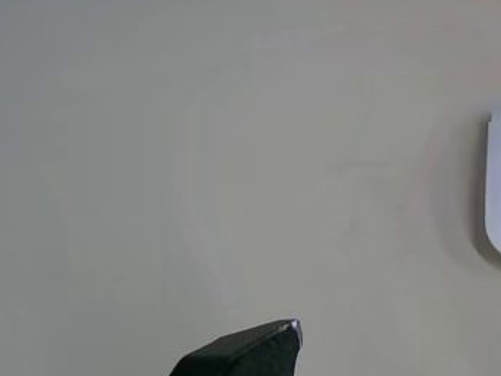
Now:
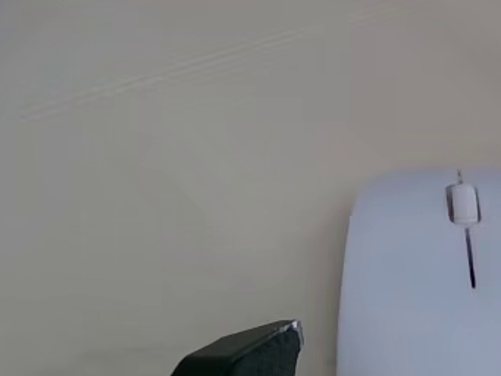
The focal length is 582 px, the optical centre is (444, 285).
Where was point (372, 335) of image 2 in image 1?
out of view
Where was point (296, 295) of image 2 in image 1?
[457, 152]
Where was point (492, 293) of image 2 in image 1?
out of view
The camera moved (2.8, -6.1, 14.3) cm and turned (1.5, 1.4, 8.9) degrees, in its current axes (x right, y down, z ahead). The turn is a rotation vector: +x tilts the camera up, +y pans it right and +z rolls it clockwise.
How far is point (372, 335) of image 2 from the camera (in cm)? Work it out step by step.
Same point in image 1: out of view, so can't triangulate
Estimated depth ≈ 12.3 cm
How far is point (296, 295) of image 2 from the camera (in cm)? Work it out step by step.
Same point in image 1: (457, 152)
Lens distortion: small
With the camera's turn undone = (457, 152) rotated by (-1.5, -1.4, -8.9) degrees = (423, 169)
Parallax in x = 423 − 296 = 127 px
Pixels from centre = 423 − 444 = -21 px
Depth = (focal length × move right − pixels from centre × move ahead) / parallax = (582 × 2.8 − (-21) × 14.3) / 127 = (1629.6 − (-300.3)) / 127 = 1929.9 / 127 = 15.2 cm
